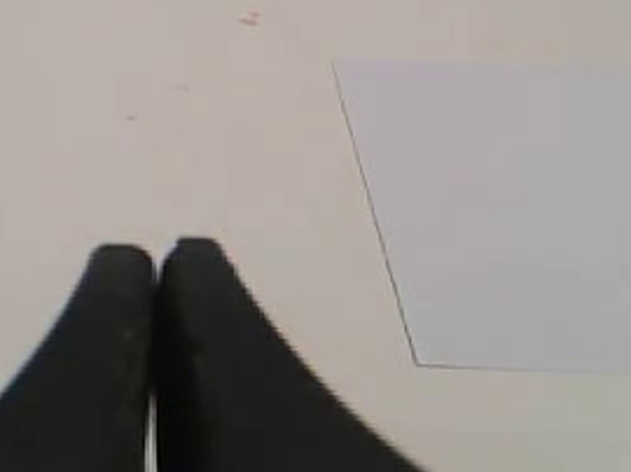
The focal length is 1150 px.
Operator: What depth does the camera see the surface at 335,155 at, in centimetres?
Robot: 49 centimetres
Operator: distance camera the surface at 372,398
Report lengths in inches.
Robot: 15 inches
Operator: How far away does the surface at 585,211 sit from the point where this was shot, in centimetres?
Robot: 48 centimetres
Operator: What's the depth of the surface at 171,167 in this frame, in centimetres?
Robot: 48 centimetres
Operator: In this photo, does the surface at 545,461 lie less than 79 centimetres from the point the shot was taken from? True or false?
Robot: True
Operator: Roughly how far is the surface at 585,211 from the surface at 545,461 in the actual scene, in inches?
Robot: 5 inches
